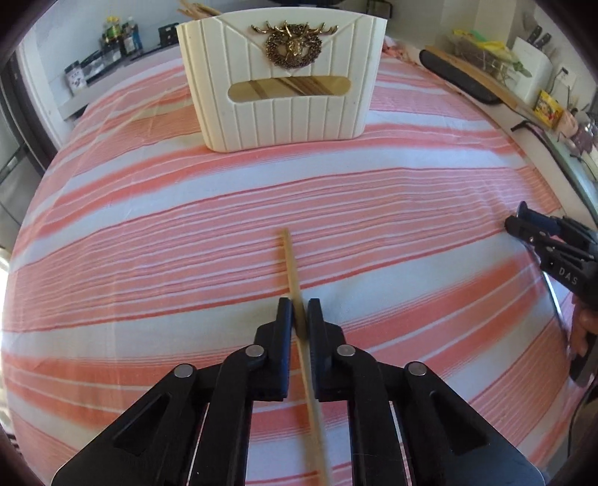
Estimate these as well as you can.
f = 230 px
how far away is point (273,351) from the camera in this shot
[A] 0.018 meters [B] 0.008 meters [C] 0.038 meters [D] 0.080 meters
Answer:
D
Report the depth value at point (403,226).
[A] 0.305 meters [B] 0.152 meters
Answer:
B
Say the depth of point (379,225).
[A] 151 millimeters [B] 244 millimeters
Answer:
A
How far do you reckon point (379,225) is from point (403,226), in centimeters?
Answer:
1.9 centimeters
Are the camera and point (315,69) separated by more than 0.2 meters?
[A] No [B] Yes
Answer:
A
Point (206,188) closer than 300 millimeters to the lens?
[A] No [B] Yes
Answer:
B
